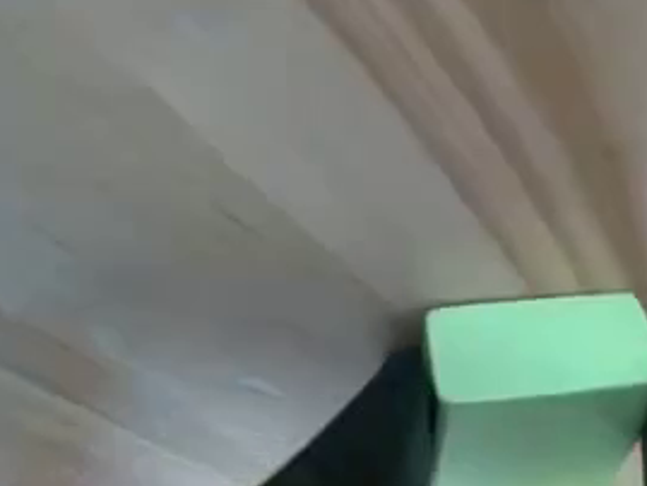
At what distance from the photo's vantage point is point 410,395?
91 millimetres

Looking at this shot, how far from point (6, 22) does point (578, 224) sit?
6.1 centimetres

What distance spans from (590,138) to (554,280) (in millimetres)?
22

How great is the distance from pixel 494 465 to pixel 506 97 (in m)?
0.05

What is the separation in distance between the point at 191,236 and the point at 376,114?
0.03 meters

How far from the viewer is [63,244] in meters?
0.09

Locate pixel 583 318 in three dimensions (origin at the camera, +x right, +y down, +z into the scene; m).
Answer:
(0.033, 0.010, 0.094)

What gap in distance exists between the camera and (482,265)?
93 millimetres

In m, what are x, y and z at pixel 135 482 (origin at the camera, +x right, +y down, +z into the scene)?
(-0.027, 0.036, 0.122)

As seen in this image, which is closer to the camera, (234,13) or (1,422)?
(234,13)

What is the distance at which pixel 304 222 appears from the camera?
88 mm

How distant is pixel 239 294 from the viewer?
9.5cm

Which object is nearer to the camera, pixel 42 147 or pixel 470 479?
pixel 42 147

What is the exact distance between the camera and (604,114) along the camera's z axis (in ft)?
0.25

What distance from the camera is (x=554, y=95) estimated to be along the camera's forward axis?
76 mm

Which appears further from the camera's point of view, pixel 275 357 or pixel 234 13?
pixel 275 357

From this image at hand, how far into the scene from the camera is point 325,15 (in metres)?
0.07

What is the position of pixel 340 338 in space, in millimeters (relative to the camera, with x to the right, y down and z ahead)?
(3, 12, 101)

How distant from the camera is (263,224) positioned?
8.8 centimetres

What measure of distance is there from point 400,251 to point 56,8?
0.141 ft
